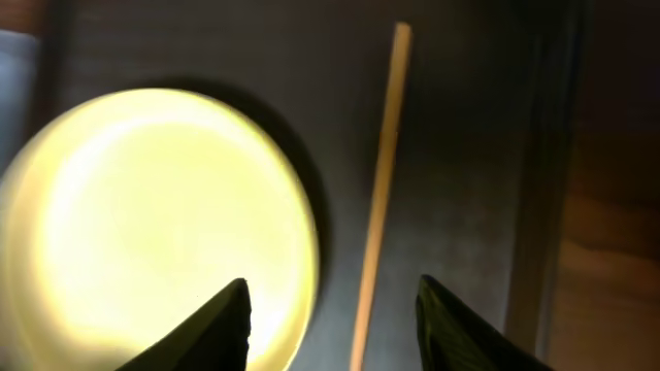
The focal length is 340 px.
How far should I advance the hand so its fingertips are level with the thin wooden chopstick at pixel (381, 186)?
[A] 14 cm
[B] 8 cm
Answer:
B
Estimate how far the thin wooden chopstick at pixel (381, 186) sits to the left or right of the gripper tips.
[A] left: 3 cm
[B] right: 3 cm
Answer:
B
